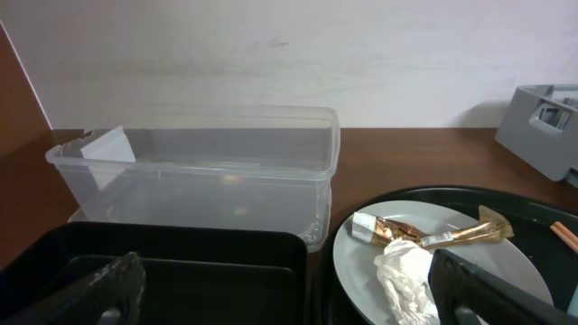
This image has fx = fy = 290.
1. Which is further into the scene, the surface at 433,71 or the surface at 82,223? Tell me briefly.
The surface at 433,71, by depth.
2. Could you estimate how far the surface at 517,203 is from the camera? Roughly is fine. Tell me briefly.
Close to 37 centimeters.
3. Depth comparison between the surface at 156,300 and the surface at 433,292: which is farther? Tell me briefly.
the surface at 156,300
4. how far is it the surface at 43,98 to the surface at 517,203
Roughly is fine. Tell me briefly.
Best guess: 88 centimeters.
5. How far is the surface at 43,98 from where the picture was taken? Roughly is fine. Tell me briefly.
Depth: 62 centimeters.
6. Please report the distance between the lens and the surface at 129,286. Roughly is fine. Tell me briefly.
9 centimeters.
7. What distance separates the surface at 82,223 from the surface at 129,286? Roughly is fine. Tell me briefly.
28 centimeters
